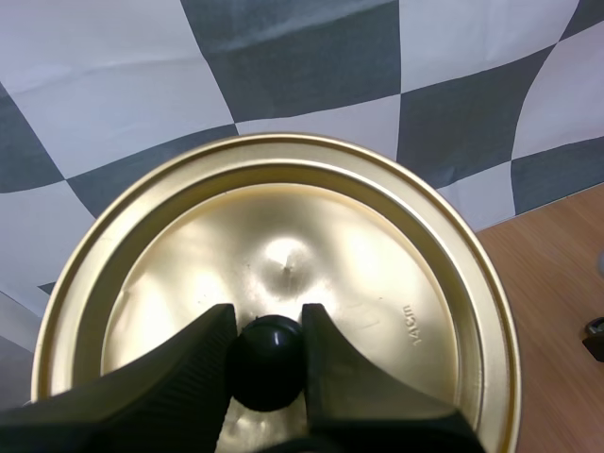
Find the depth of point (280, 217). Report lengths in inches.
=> Point (280, 217) sits about 5.8 in away.
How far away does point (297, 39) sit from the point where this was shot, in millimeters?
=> Somewhere near 290 mm.
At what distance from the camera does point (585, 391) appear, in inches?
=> Depth: 13.8 in.
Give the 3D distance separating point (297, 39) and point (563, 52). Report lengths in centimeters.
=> Approximately 26.8 cm.
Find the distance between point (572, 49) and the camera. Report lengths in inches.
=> I'd estimate 14.1 in.
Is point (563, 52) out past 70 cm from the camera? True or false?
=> false
